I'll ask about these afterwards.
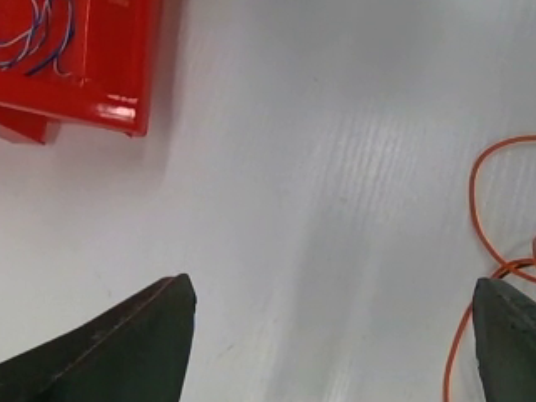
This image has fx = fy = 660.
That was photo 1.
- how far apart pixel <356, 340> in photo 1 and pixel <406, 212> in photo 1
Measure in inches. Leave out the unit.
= 2.1
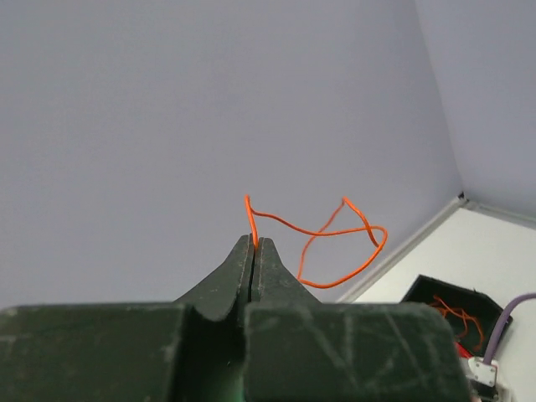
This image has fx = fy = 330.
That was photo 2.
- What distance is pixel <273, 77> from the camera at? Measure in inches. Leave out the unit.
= 25.2
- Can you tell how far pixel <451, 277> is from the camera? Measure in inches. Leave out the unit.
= 31.1
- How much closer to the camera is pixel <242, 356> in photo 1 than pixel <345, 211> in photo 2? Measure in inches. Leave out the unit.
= 22.8
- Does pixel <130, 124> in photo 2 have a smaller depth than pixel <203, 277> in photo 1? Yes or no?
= no
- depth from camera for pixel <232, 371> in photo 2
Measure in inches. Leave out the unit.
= 2.5
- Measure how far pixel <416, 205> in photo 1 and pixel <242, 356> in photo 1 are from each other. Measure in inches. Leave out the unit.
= 3.5
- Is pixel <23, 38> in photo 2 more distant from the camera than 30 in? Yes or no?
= no
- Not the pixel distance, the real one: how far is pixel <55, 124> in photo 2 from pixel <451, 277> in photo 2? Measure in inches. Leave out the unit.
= 34.5
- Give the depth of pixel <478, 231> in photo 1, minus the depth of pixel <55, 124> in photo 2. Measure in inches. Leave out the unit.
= -10.5
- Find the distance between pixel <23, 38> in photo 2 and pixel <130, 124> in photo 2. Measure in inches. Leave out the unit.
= 6.9
